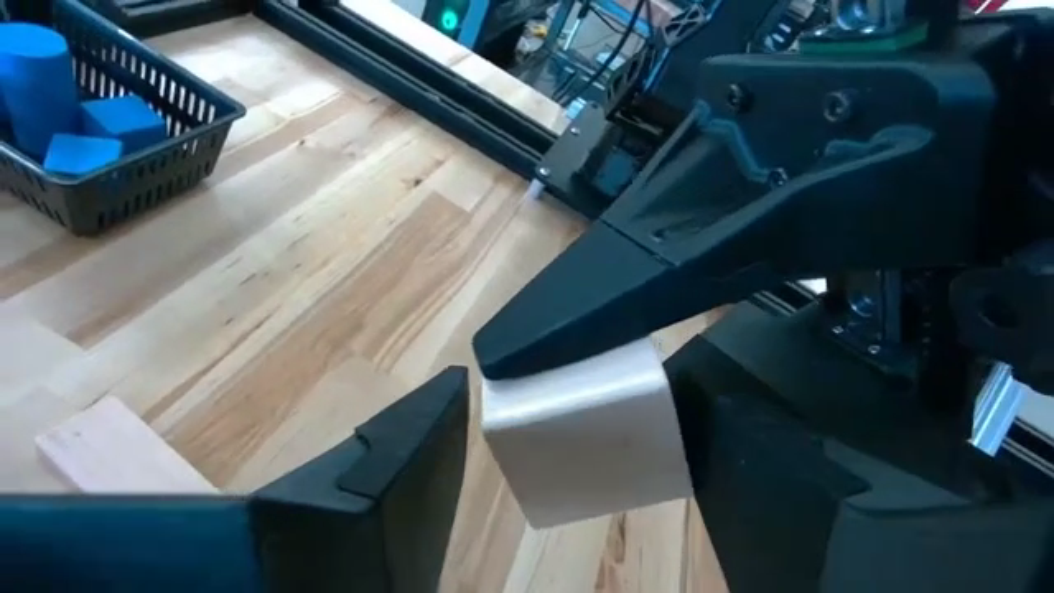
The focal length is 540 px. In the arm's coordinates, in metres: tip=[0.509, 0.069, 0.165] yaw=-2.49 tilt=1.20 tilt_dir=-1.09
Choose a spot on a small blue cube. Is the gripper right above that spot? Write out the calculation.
Small blue cube: at (119, 117)
Where the gripper would land: (580, 394)
Error right in the picture ≈ -0.210 m
Error up in the picture ≈ 0.222 m
Picture right, in the arm's axes = (cos(yaw), sin(yaw)) = (cos(-2.49), sin(-2.49)) = (-0.795, -0.606)
Picture up, in the arm's axes = (-sin(yaw), cos(yaw)) = (0.606, -0.795)
Move = error right * picture right + error up * picture up = -0.210 * (-0.795, -0.606) + 0.222 * (0.606, -0.795) = (0.301, -0.049) m
New position = tip + move = (0.509, 0.069) + (0.301, -0.049) = (0.810, 0.020) m
Length of the move = sqrt(0.301^2 + (-0.049)^2) = 0.305 m
Lined up (within 0.02 m)? 0.305 >= 0.02, so no
